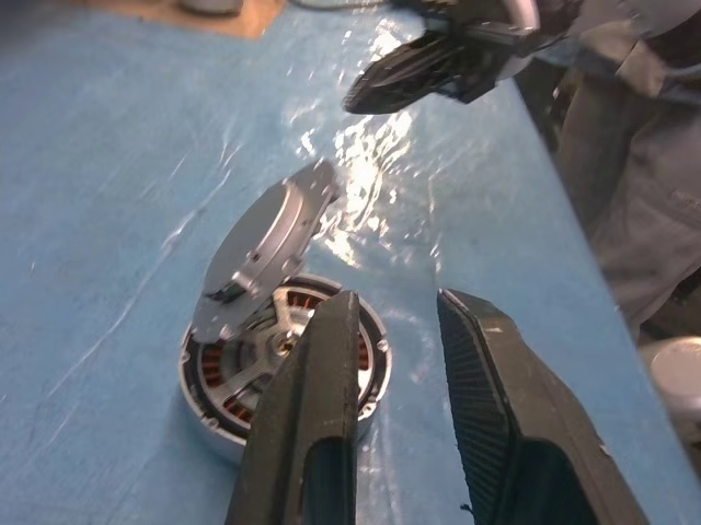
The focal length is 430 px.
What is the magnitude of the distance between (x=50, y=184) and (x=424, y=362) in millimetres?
272

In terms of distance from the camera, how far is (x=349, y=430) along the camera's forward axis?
0.06 metres

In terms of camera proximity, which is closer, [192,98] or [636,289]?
[192,98]

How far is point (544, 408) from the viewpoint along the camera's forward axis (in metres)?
0.06

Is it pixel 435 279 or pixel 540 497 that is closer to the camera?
pixel 540 497

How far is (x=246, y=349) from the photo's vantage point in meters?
0.19

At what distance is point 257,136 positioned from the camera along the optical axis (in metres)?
0.36

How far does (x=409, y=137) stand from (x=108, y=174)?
251 mm

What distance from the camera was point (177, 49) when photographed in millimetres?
463

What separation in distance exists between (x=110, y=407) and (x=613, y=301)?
0.30 metres

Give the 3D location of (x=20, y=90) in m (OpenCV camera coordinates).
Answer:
(-0.288, -0.154, 0.365)

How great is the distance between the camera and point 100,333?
21.5cm

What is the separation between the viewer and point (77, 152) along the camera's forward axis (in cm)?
31.6

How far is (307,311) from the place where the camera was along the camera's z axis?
0.21 metres

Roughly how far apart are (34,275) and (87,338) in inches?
2.26

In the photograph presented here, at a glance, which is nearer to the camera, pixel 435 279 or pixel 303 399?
pixel 303 399

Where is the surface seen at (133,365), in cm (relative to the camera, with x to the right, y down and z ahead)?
(-10.6, 4.8, 20.6)
